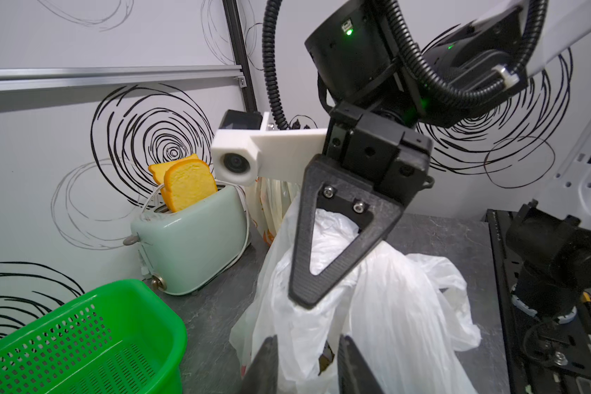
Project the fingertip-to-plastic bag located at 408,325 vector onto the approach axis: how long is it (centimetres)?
1.7 centimeters
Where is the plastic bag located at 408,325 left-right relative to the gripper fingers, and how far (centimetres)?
right: 4.9 centimeters
